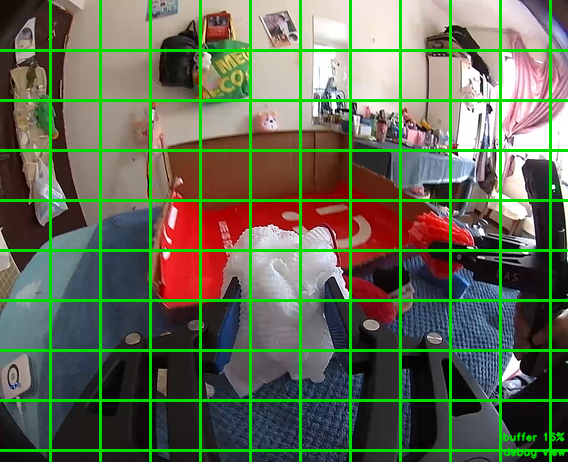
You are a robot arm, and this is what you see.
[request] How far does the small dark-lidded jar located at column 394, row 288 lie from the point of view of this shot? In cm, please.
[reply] Maybe 20.5 centimeters.
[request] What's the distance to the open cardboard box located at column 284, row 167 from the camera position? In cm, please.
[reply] 42.1 centimeters, roughly.
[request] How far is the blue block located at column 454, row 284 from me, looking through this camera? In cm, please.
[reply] 21.0 centimeters, roughly.
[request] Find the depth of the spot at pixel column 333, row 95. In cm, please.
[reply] 134.6 centimeters.
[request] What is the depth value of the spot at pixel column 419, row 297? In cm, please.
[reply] Close to 21.8 centimeters.
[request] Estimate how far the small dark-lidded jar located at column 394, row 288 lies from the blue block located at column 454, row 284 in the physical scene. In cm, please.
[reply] Roughly 10.3 centimeters in a straight line.
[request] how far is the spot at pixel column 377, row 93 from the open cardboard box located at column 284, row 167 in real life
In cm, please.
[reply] roughly 160.9 centimeters
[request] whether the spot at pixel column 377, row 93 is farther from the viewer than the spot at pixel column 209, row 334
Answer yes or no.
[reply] Yes
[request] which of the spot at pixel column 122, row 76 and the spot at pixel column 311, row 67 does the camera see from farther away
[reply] It's the spot at pixel column 311, row 67.
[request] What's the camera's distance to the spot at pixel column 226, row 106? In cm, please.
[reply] Somewhere near 116.7 centimeters.
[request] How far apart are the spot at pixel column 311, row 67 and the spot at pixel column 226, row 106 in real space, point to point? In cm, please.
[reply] About 64.3 centimeters apart.
